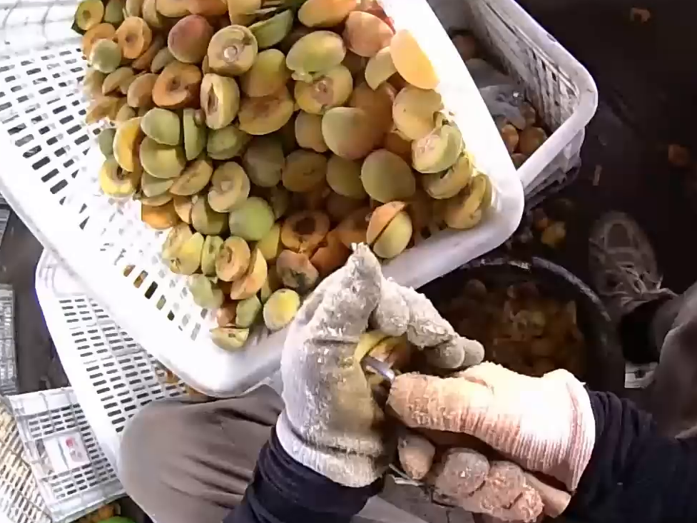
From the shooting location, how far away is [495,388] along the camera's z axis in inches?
7.87

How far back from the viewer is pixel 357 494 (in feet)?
0.749

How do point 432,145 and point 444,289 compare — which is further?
point 444,289

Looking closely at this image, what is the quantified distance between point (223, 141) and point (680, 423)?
1.505 ft

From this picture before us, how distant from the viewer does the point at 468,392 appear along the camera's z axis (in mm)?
201

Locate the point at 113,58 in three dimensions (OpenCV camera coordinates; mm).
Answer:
(-279, -237, 417)

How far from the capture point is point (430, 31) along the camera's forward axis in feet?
0.878

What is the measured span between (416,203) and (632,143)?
1.392 feet

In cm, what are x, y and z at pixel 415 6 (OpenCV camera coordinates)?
(3.8, -17.4, 25.8)

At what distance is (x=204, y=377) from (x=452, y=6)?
2.034 ft

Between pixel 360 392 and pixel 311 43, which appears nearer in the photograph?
pixel 360 392

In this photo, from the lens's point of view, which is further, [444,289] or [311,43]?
[444,289]

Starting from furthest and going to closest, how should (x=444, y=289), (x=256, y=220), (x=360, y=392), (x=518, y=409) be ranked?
(x=444, y=289) > (x=256, y=220) > (x=360, y=392) > (x=518, y=409)

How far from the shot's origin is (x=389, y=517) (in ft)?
1.322

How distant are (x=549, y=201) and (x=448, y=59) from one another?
15.95 inches

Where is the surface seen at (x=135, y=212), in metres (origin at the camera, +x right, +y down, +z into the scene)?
(-0.246, -0.060, 0.460)

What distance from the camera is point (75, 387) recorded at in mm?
682

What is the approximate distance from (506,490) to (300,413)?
11.4 cm

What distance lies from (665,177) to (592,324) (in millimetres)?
291

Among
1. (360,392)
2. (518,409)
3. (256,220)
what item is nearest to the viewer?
(518,409)

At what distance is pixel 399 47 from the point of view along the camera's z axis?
30.1 cm

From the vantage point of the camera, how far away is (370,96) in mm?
361

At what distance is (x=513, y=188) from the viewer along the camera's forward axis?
0.315 meters
